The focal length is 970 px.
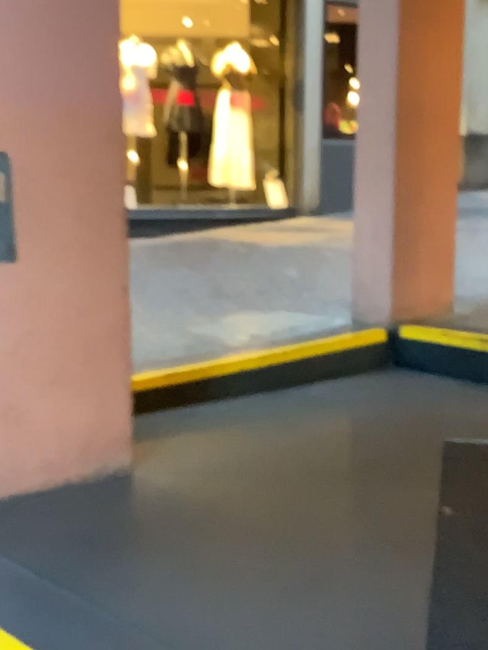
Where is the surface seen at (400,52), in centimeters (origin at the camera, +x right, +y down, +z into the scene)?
(78, -135, 482)

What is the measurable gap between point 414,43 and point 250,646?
11.8ft

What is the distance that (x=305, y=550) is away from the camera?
2447mm

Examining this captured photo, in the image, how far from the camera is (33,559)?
2419mm

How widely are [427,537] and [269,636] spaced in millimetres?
700

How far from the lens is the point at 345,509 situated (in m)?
2.74

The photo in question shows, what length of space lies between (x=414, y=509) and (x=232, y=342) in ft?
7.26

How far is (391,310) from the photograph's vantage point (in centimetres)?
497

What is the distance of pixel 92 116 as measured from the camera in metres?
2.90

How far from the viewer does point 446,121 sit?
4.90 meters

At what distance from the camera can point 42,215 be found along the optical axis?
2.85 m

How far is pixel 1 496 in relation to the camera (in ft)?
9.36

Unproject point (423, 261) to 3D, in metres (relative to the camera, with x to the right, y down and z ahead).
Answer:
(0.92, -0.33, 4.96)

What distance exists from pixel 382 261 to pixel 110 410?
230 centimetres

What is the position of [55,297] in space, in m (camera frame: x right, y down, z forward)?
(-0.56, -0.08, 2.91)

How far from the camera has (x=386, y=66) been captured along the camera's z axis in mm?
4896
